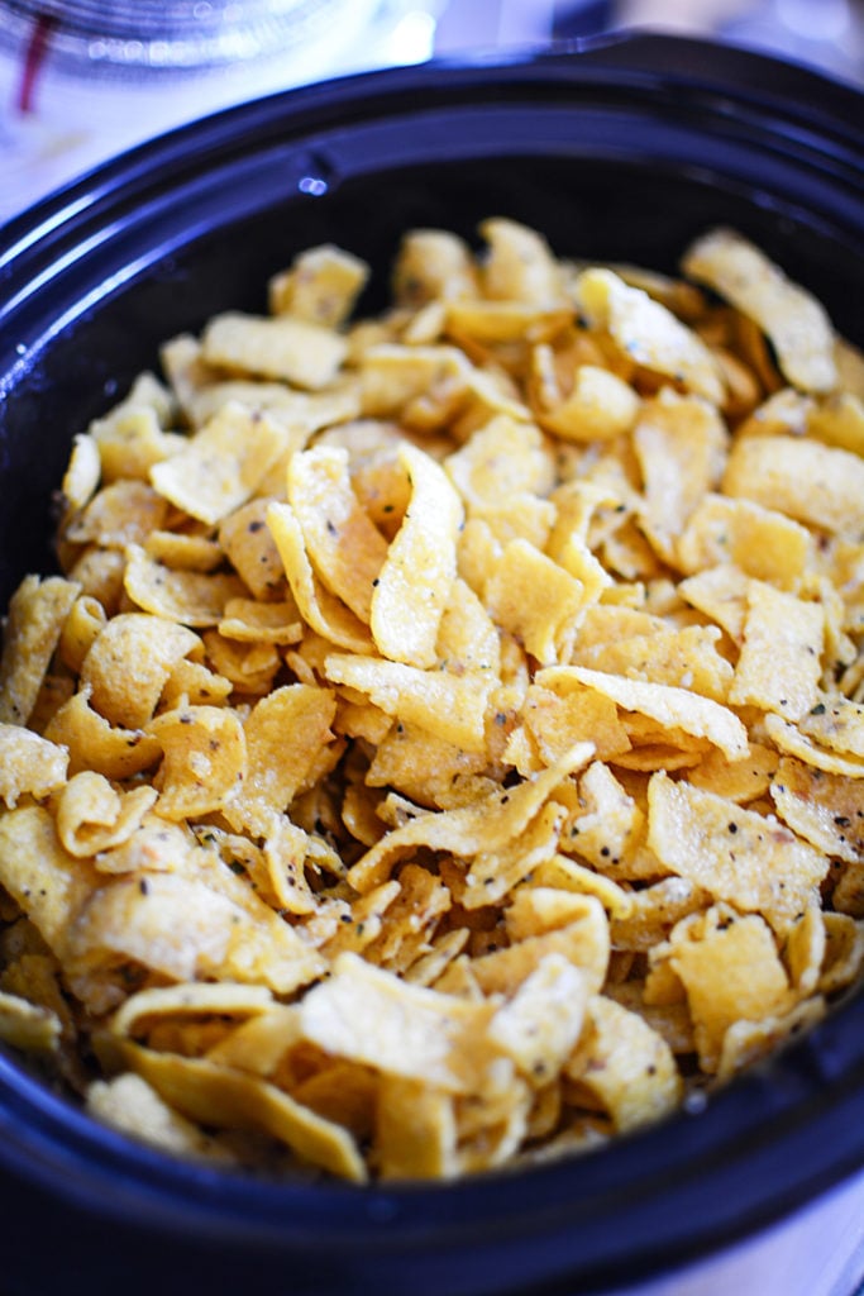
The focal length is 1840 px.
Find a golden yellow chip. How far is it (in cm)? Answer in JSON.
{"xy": [418, 567], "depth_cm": 34.0}
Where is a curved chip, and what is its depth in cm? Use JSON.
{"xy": [248, 1109], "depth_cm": 28.8}
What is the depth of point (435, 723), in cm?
32.5
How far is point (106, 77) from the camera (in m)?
0.435
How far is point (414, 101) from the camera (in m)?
0.399
